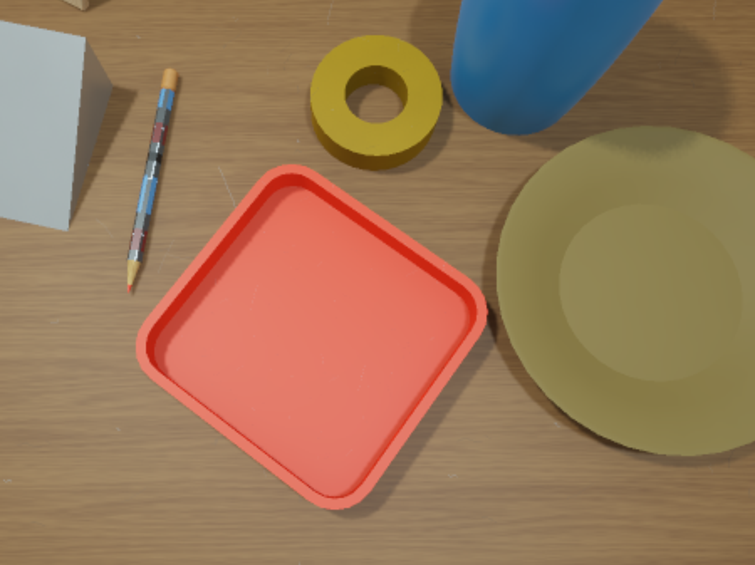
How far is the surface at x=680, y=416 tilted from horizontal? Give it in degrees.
27
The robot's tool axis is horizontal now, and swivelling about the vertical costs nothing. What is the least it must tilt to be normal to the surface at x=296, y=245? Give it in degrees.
90
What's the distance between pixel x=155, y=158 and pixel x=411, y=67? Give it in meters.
0.138
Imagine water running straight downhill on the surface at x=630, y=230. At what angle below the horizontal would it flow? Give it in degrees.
0
